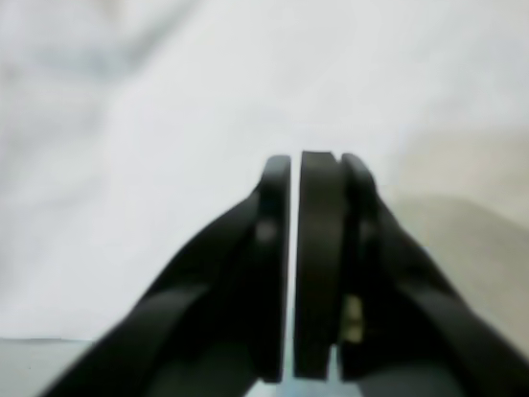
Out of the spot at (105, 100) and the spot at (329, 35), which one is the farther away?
spot at (105, 100)

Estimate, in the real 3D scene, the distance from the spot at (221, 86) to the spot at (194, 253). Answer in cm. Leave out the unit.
9.6

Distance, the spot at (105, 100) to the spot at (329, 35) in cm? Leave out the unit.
8.8

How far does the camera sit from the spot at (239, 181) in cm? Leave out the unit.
16.4

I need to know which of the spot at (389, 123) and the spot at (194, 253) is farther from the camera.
spot at (389, 123)

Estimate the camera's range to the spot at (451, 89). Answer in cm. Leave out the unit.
13.4

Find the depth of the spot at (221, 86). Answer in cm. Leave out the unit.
17.4

